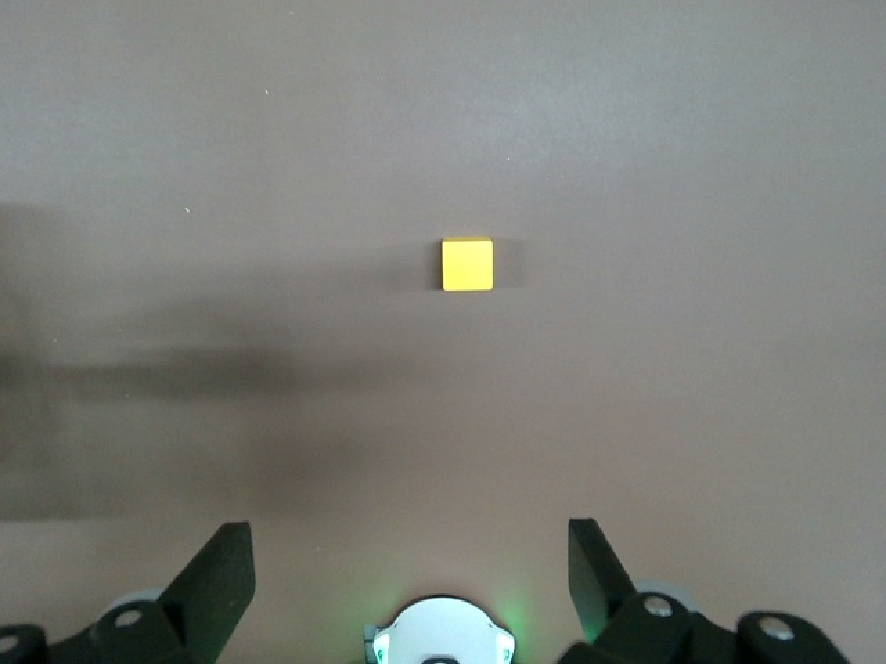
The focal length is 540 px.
[request] Which way and how far, horizontally and vertically, to line the fingers up with the block located at [467, 267], in centimetres?
[reply] Right 3.5 centimetres, then up 8.2 centimetres
[request] The block located at [467, 267]: how far in front of the fingers, along the direction the hand points, in centimetres?
[reply] Approx. 38.7 centimetres
